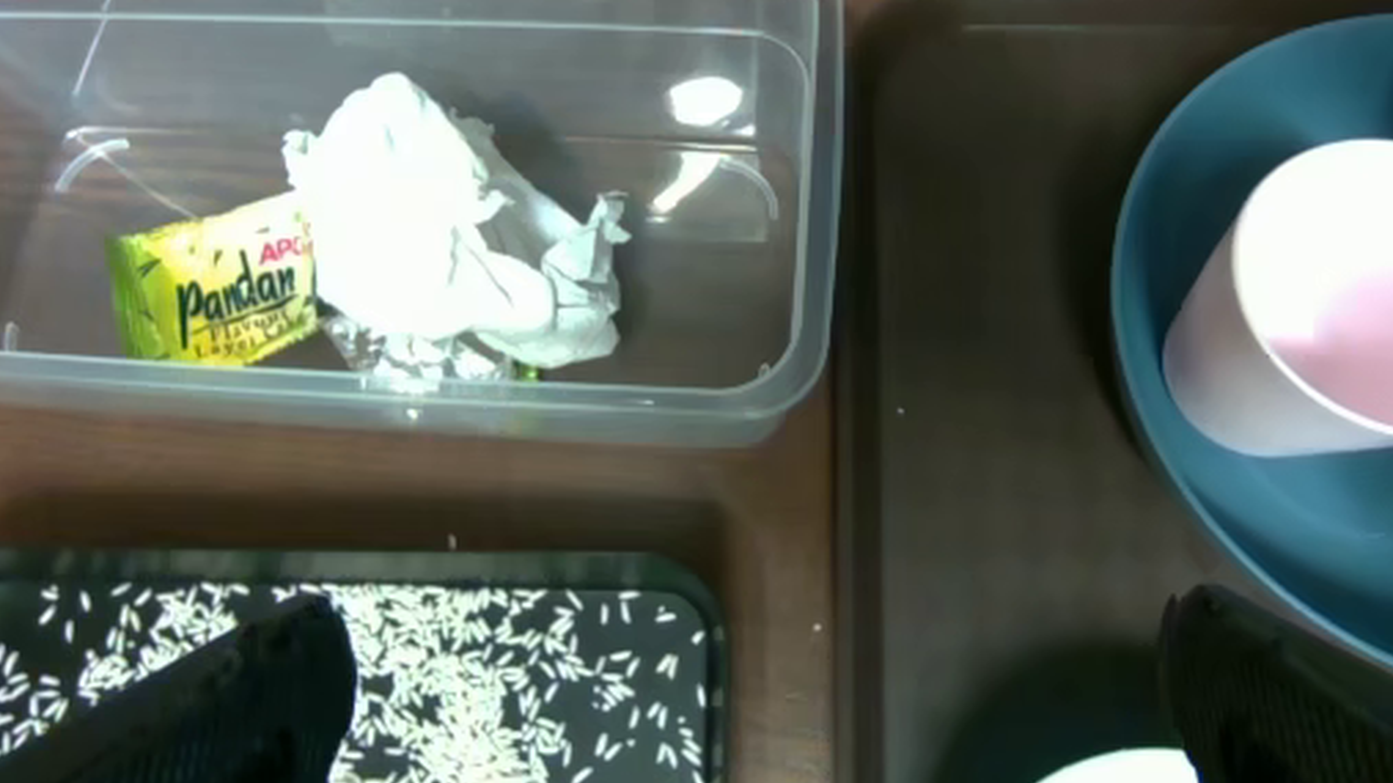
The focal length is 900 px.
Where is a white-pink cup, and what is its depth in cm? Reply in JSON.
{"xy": [1375, 331], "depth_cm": 26.0}
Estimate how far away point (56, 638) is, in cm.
28.6
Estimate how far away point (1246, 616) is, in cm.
8.3
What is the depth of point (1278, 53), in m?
0.280
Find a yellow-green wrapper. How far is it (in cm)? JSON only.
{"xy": [212, 276], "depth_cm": 30.8}
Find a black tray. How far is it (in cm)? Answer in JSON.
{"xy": [1020, 539], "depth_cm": 28.1}
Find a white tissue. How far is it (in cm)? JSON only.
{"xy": [451, 254], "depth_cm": 25.3}
